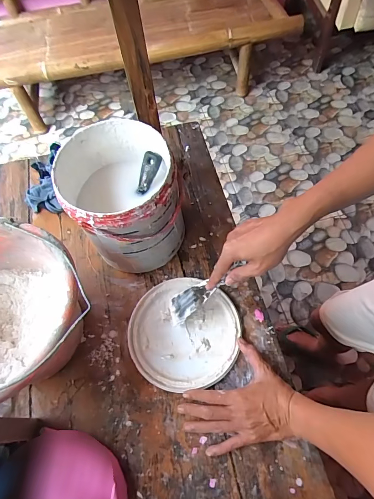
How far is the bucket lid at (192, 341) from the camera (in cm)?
52.1
